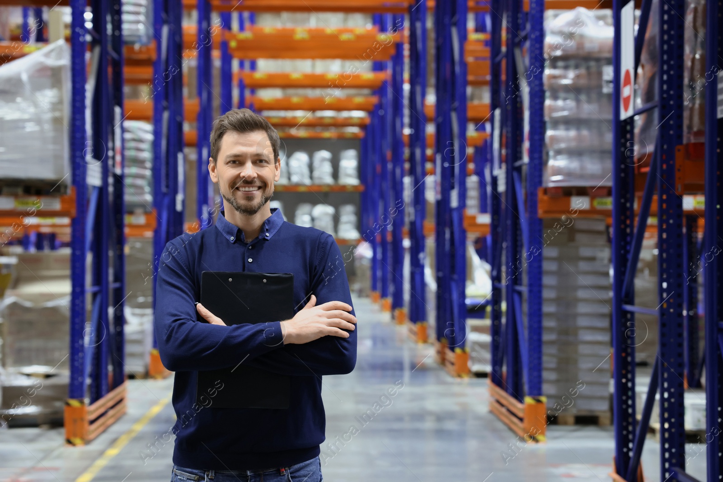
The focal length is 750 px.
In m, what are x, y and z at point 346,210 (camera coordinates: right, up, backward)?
(-0.48, 0.95, -23.52)

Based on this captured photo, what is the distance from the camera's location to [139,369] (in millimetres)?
9891

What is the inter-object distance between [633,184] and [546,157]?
170cm

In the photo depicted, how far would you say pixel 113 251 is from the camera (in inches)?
302

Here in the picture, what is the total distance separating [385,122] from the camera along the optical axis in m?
19.7

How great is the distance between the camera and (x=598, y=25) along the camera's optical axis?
6727mm

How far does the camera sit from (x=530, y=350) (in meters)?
6.58

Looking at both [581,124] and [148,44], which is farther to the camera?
[148,44]

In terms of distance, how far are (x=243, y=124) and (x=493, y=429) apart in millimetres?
5628

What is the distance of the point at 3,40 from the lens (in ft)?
29.6

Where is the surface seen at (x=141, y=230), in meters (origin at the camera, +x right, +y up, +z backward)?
(-2.90, 0.14, -9.86)

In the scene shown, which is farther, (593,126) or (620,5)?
(593,126)

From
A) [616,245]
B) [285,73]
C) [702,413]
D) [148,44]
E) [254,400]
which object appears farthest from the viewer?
[285,73]

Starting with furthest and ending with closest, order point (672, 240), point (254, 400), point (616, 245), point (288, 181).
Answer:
point (288, 181), point (616, 245), point (672, 240), point (254, 400)

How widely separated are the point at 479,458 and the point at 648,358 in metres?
5.02

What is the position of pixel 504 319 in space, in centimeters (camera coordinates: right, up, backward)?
(154, -84, -802)

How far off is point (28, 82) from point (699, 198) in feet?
19.9

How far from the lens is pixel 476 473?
5680mm

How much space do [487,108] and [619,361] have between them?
892cm

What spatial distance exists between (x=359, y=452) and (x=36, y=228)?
24.7ft

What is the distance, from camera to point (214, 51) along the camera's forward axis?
1691 centimetres

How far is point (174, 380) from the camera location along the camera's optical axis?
87.6 inches

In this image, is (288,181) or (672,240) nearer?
(672,240)
